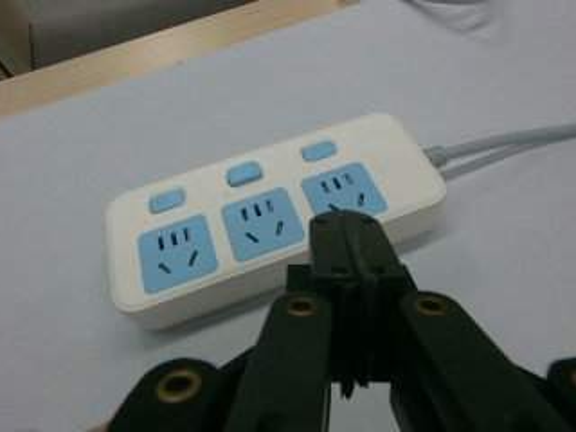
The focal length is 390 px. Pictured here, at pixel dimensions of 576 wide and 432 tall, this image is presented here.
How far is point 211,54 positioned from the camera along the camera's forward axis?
0.329 m

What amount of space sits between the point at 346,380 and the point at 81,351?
163mm

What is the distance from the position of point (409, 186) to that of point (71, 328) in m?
0.184

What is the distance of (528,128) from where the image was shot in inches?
9.61

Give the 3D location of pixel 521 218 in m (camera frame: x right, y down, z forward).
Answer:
(0.128, 0.002, 0.207)

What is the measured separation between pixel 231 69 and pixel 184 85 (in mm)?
39

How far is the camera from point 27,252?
0.763 feet

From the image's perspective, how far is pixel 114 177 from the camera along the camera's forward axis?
25.9cm

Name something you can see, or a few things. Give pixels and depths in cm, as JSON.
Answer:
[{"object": "white power strip", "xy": [270, 216], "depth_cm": 19.0}]

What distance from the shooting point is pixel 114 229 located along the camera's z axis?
0.650 feet

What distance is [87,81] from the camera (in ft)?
1.201

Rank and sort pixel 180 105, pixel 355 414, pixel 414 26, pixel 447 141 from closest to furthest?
1. pixel 355 414
2. pixel 447 141
3. pixel 180 105
4. pixel 414 26

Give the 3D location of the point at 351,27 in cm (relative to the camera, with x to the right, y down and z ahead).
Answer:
(5.5, -16.1, 33.1)

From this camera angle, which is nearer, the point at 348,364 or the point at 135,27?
the point at 348,364

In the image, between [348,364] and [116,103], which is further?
[116,103]

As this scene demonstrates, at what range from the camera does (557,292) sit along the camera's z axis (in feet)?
0.598

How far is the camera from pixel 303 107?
27.7 centimetres

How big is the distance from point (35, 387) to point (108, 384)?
35 millimetres
